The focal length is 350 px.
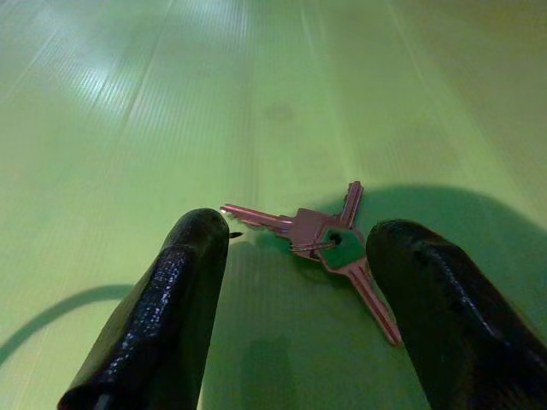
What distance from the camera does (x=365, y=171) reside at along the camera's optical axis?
0.16 meters

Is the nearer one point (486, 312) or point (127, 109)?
point (486, 312)

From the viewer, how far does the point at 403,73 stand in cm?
21.3

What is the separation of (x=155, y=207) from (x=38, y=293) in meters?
0.05

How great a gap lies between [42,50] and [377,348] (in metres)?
0.29

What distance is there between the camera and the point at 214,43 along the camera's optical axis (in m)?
0.24

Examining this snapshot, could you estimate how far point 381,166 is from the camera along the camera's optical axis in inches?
6.49

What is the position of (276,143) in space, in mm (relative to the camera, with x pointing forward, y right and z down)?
(177, 2, -29)

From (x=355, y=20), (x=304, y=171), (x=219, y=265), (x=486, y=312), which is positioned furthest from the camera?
(x=355, y=20)

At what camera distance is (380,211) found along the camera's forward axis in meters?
0.15

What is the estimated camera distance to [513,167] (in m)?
0.16

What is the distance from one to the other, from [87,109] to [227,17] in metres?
0.13

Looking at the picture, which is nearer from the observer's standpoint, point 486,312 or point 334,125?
point 486,312

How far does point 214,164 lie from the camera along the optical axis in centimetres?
17.0

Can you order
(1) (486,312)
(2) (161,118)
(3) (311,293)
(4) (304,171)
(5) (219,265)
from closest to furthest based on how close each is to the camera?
(1) (486,312)
(5) (219,265)
(3) (311,293)
(4) (304,171)
(2) (161,118)

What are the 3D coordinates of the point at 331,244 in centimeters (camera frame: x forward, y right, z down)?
(12.6, 2.1, 1.6)

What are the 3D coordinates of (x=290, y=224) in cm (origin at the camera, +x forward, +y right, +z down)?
(13.6, 0.7, 0.9)

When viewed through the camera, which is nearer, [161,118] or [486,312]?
[486,312]

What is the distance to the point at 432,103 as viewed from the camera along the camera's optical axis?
195 millimetres

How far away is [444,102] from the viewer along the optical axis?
195 millimetres

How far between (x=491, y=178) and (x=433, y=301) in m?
0.12

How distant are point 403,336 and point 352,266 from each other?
36 mm

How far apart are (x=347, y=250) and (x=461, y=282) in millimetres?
59
